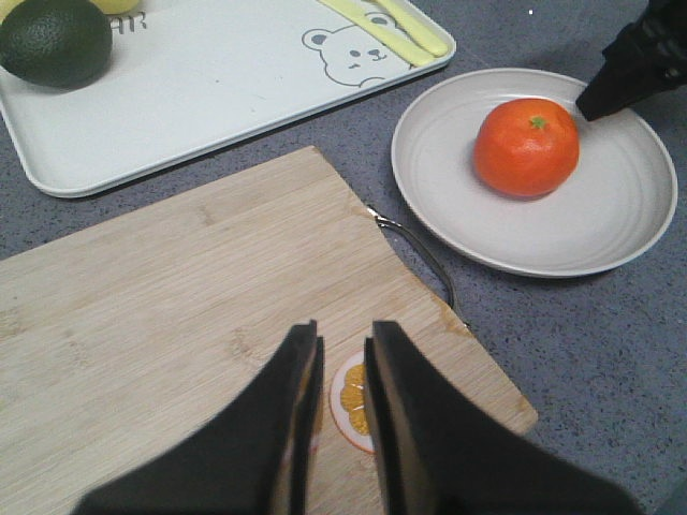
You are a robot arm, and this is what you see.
> Quick sanity check: the point at (588, 449) more than 56 cm out from the camera? Answer yes or no.
No
> Quick sanity check: the point at (205, 383) more than 10 cm out from the camera? Answer yes or no.
Yes
> Quick sanity check: the point at (356, 283) more than 60 cm out from the camera? Answer yes or no.
No
> Quick sanity check: the point at (250, 347) more than 53 cm out from the camera? Answer yes or no.
No
> Quick sanity check: the point at (252, 418) more than 4.1 cm out from the camera? Answer yes or no.
Yes
> Quick sanity check: the point at (17, 348) more than 20 cm out from the camera? Answer yes or no.
Yes
